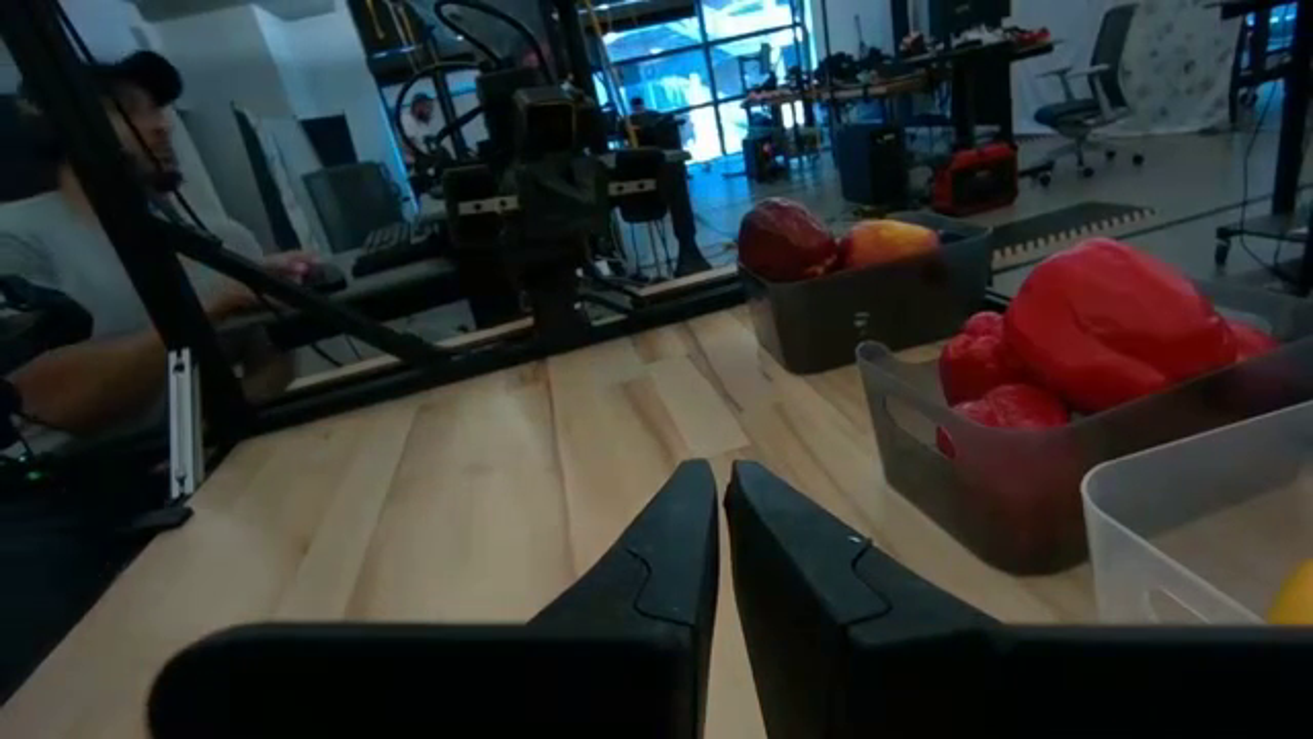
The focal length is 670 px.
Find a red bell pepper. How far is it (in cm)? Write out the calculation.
Pixel: (1115, 331)
Endpoints: (1083, 245), (1141, 394)
Size in the image = sqrt((1141 - 1083)^2 + (394 - 245)^2) = 160 px
Physical size: about 7.2 cm
Depth = focal length * physical size / size in the image = 670 * 7.2 / 160 = 30.1 cm
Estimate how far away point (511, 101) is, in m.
0.594
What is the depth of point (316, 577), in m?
0.429
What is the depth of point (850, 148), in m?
4.293
